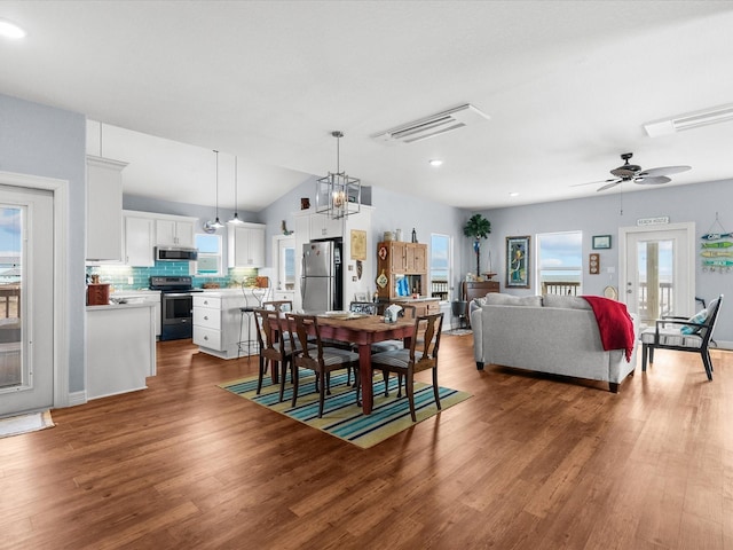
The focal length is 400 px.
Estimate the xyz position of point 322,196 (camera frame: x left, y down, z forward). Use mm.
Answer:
(701, -1248, 6406)

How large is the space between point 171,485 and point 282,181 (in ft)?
21.3

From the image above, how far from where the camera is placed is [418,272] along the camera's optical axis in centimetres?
734

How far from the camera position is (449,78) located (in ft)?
9.89

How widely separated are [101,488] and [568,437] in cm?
297

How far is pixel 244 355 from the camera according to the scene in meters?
5.65

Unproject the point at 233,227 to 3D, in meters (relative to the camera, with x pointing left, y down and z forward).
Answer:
(2.79, -0.99, 8.41)

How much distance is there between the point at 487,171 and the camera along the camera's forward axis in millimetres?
5699

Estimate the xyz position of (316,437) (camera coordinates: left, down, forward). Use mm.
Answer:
(357, 1161, 2885)

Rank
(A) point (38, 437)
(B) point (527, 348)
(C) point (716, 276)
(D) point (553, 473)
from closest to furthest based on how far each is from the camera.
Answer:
(D) point (553, 473) → (A) point (38, 437) → (B) point (527, 348) → (C) point (716, 276)

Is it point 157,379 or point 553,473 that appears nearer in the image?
point 553,473

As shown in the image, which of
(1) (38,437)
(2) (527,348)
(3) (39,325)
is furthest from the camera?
(2) (527,348)

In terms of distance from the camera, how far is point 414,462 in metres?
2.51

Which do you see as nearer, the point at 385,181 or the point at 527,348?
the point at 527,348

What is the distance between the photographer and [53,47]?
8.46 feet

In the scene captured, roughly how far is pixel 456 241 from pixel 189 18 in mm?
7224

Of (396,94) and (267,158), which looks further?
(267,158)

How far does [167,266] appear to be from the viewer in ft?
25.5

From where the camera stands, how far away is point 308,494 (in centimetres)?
214

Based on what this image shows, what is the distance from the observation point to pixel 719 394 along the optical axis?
12.7ft

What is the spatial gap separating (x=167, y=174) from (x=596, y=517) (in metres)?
7.34

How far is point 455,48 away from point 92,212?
11.4 ft

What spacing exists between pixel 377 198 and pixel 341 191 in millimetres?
2716
